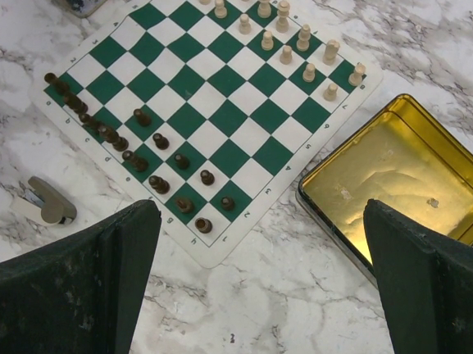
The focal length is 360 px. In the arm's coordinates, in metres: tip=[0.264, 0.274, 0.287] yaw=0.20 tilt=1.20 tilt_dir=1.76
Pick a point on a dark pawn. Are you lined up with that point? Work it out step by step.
Dark pawn: at (138, 162)
Going straight down, the gripper lands at: (265, 255)
Gap right in the picture ≈ -0.144 m
Gap up in the picture ≈ 0.103 m
Picture right, in the arm's axes = (cos(yaw), sin(yaw)) = (cos(0.20), sin(0.20)) = (0.980, 0.199)
Picture up, in the arm's axes = (-sin(yaw), cos(yaw)) = (-0.199, 0.980)
Move = gap right · picture right + gap up · picture up = -0.144 · (0.980, 0.199) + 0.103 · (-0.199, 0.980) = (-0.162, 0.072) m
New position = tip + move = (0.264, 0.274) + (-0.162, 0.072) = (0.102, 0.346) m
Length of the move = √((-0.162)² + 0.072²) = 0.177 m
Lined up (within 0.02 m)? 0.177 ≥ 0.02, so no
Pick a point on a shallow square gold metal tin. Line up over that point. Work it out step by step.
Shallow square gold metal tin: at (402, 164)
Going straight down, the gripper lands at: (265, 255)
Gap right in the picture ≈ 0.168 m
Gap up in the picture ≈ 0.106 m
Picture right, in the arm's axes = (cos(yaw), sin(yaw)) = (cos(0.20), sin(0.20)) = (0.980, 0.199)
Picture up, in the arm's axes = (-sin(yaw), cos(yaw)) = (-0.199, 0.980)
Move = gap right · picture right + gap up · picture up = 0.168 · (0.980, 0.199) + 0.106 · (-0.199, 0.980) = (0.144, 0.137) m
New position = tip + move = (0.264, 0.274) + (0.144, 0.137) = (0.408, 0.411) m
Length of the move = √(0.144² + 0.137²) = 0.199 m
Lined up already (within 0.02 m)? 0.199 ≥ 0.02, so no
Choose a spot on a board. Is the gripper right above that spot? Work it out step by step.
Board: at (170, 62)
Going straight down, the gripper lands at: (265, 255)
Gap right in the picture ≈ -0.124 m
Gap up in the picture ≈ 0.247 m
Picture right, in the arm's axes = (cos(yaw), sin(yaw)) = (cos(0.20), sin(0.20)) = (0.980, 0.199)
Picture up, in the arm's axes = (-sin(yaw), cos(yaw)) = (-0.199, 0.980)
Move = gap right · picture right + gap up · picture up = -0.124 · (0.980, 0.199) + 0.247 · (-0.199, 0.980) = (-0.171, 0.217) m
New position = tip + move = (0.264, 0.274) + (-0.171, 0.217) = (0.093, 0.491) m
Length of the move = √((-0.171)² + 0.217²) = 0.276 m
Lined up (within 0.02 m)? 0.276 ≥ 0.02, so no
